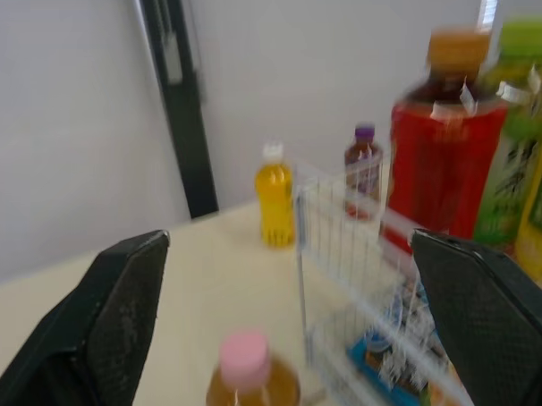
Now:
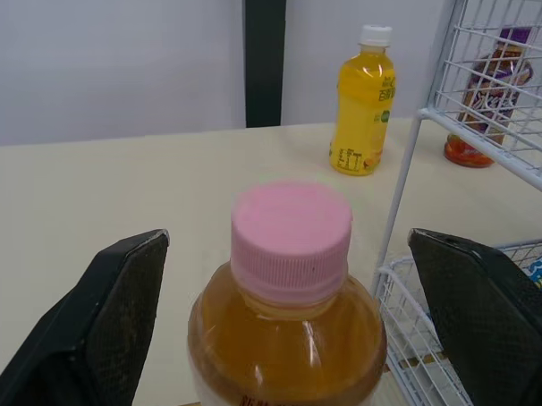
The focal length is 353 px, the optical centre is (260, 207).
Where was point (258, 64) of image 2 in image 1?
[189, 163]
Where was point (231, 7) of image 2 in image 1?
[157, 125]
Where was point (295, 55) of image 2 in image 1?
[217, 149]
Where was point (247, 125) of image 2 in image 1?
[189, 211]
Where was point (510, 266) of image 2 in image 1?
on the gripper
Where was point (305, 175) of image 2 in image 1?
[246, 257]
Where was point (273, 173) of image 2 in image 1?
[222, 262]
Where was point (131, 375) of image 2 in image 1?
on the gripper
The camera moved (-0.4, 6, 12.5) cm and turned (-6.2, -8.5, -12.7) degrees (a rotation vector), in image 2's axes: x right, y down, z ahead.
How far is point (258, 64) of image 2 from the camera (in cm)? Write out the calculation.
Same point in image 1: (189, 163)
Lens distortion: small
Corrected for the turn = (189, 163) rotated by (6.2, 8.5, 12.7) degrees = (257, 116)
Shift in y = 116 − 64 = 52 px
Pixels from centre = 116 − 207 = -91 px
Depth = (focal length × move down − pixels from centre × move ahead) / shift = (353 × 6 − (-91) × 12.5) / 52 = (2118 − (-1137.5)) / 52 = 3255.5 / 52 = 62.6 cm
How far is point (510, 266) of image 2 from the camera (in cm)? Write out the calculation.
Same point in image 1: it moves with the camera, so can't triangulate
Depth by eye ≈ 7.0 cm
